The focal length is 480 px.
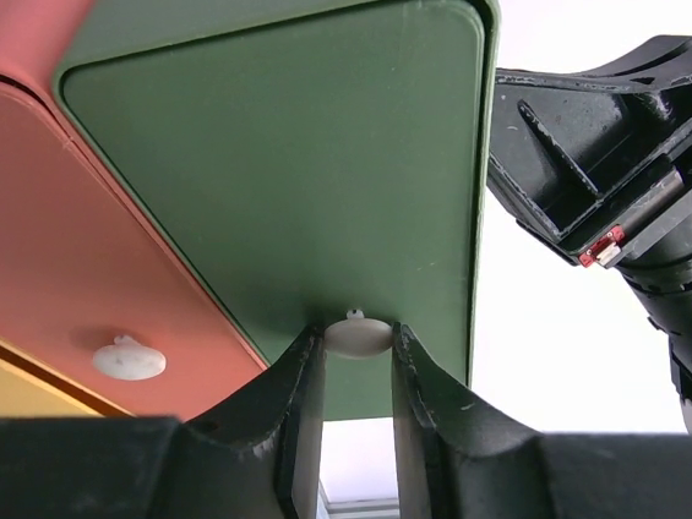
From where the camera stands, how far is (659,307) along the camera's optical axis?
9.46 inches

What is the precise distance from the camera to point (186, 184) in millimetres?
96

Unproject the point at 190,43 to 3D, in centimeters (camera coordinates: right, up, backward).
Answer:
(-2.4, 3.3, -7.4)

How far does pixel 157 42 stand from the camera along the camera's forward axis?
0.244ft

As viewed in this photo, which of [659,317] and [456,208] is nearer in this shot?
[456,208]

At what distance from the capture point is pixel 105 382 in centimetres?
17.3

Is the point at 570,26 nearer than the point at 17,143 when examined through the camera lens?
No

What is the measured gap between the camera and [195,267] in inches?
4.64

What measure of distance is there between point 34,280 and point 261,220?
0.062 meters

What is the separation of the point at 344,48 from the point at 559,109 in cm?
13.5

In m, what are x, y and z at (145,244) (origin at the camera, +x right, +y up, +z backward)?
(-0.046, 0.003, -0.110)

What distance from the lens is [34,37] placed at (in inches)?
3.20

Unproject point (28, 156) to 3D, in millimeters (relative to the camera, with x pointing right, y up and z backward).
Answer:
(-58, 19, -88)

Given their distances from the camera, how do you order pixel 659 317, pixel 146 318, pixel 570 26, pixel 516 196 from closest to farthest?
pixel 146 318 → pixel 516 196 → pixel 659 317 → pixel 570 26

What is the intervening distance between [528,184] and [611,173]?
3.3 centimetres

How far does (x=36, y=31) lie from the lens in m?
0.082

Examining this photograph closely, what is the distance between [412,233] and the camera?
10.9cm

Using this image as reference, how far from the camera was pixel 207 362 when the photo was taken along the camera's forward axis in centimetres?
16.2

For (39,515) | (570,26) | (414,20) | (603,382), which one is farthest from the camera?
(603,382)

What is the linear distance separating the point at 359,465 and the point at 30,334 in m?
0.718

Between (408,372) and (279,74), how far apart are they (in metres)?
0.063

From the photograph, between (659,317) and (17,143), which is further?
(659,317)

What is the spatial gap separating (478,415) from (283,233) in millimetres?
57
